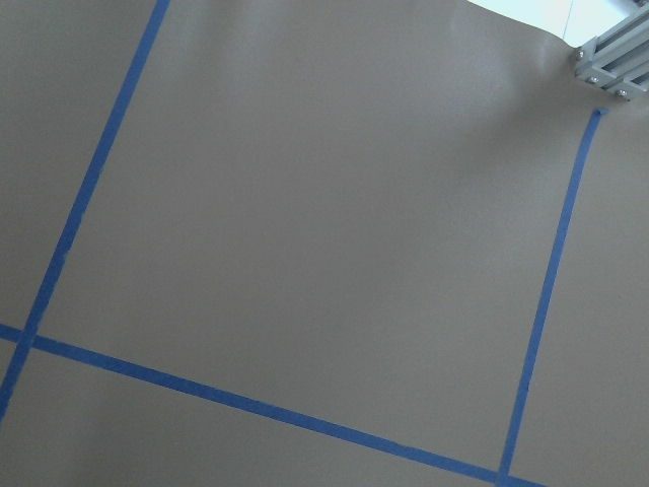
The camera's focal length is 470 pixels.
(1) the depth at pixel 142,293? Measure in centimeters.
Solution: 36.9 cm from the camera.
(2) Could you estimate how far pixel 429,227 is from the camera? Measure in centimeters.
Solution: I'd estimate 41.4 cm.
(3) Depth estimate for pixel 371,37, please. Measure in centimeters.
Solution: Close to 42.0 cm.
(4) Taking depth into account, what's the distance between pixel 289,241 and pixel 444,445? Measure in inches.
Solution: Around 8.5 in.
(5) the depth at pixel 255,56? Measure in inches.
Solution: 15.8 in, roughly.
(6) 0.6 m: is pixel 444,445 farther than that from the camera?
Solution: No
